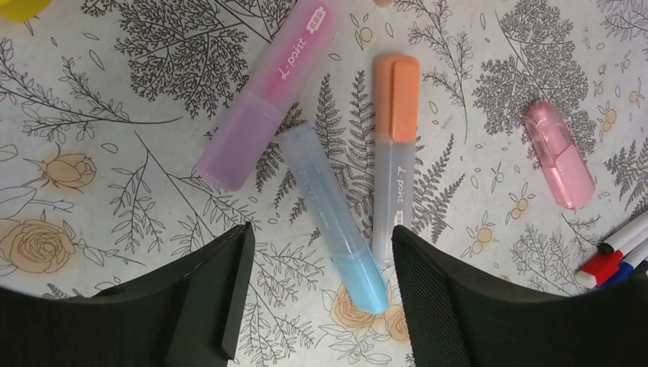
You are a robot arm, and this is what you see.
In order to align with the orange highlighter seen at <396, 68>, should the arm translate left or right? Right.
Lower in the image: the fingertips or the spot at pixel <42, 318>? The spot at pixel <42, 318>.
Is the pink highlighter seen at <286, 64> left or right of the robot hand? Left.
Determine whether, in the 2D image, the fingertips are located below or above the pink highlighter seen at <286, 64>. Below.
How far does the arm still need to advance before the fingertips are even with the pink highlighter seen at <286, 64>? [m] 0.059 m.
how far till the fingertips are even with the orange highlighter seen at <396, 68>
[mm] 75 mm.
